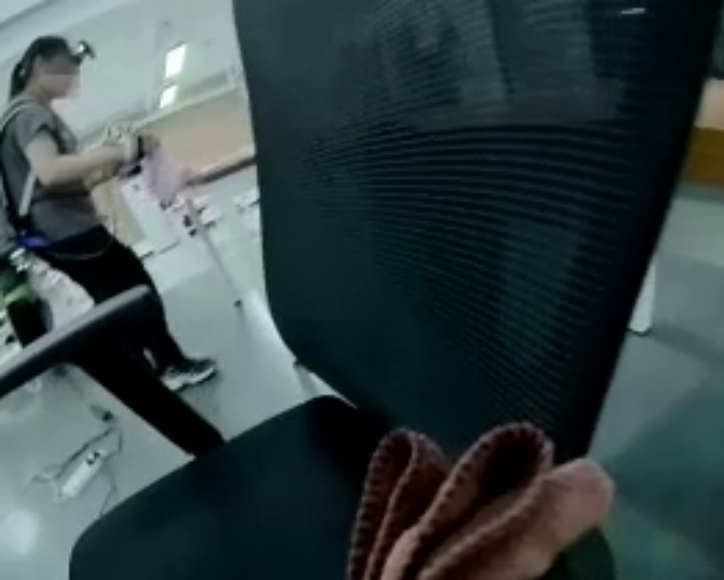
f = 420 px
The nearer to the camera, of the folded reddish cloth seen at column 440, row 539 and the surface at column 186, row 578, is the folded reddish cloth seen at column 440, row 539.
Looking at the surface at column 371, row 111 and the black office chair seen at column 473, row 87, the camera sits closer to the black office chair seen at column 473, row 87.
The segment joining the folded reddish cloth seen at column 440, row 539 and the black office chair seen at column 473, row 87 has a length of 0.18 meters.
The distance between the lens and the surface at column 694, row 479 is 0.68 meters.
